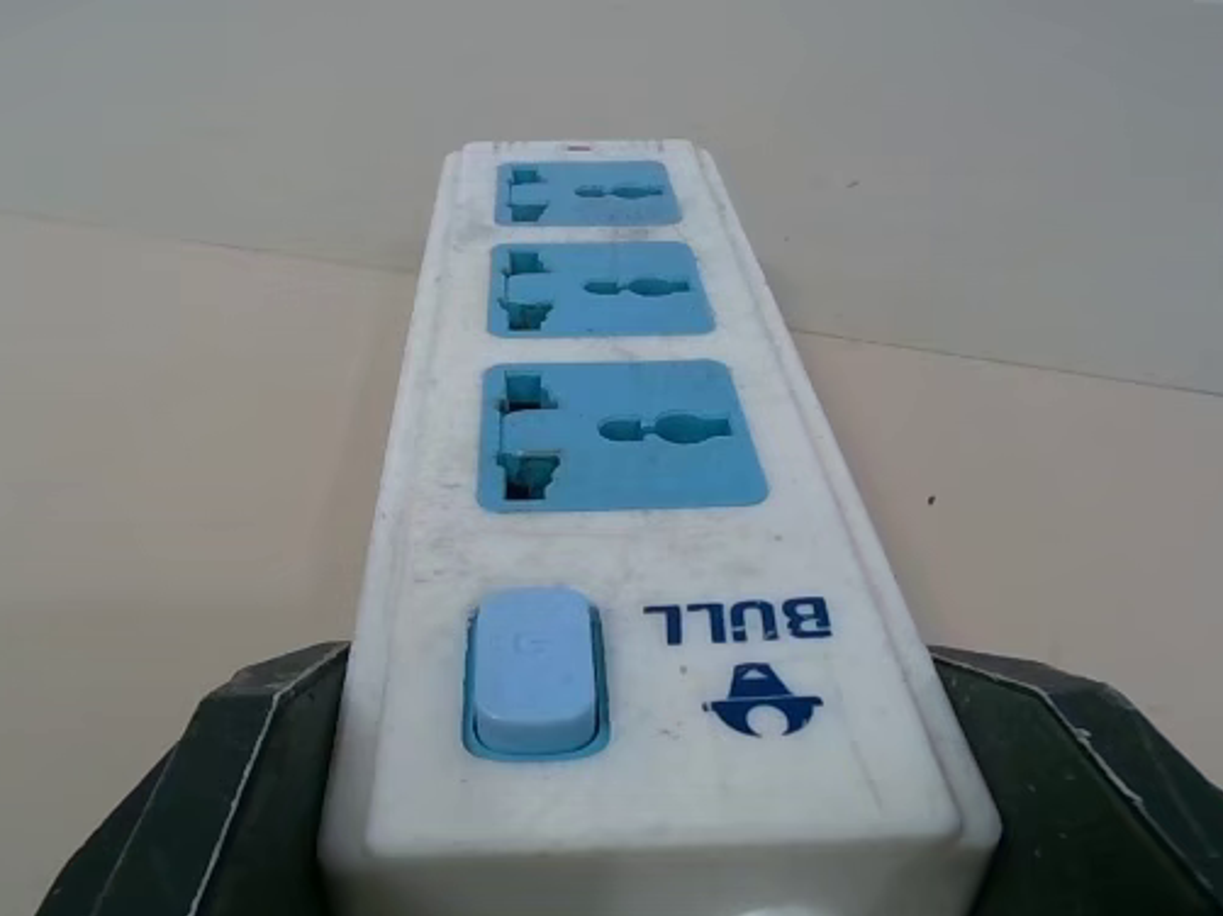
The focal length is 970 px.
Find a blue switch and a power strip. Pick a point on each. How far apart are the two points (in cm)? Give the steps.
Blue switch: pixel (534, 680), depth ≈ 8.2 cm
Power strip: pixel (654, 761), depth ≈ 7.9 cm
Offset across the image ≈ 1.2 cm
Depth offset = 8.2 - 7.9 = 0.3 cm
Straight-line distance = sqrt(offset across the image^2 + depth offset^2) = sqrt(1.2^2 + 0.3^2) = 1.2 cm
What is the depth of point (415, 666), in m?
0.087
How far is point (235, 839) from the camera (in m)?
0.063
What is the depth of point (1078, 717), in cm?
7.2
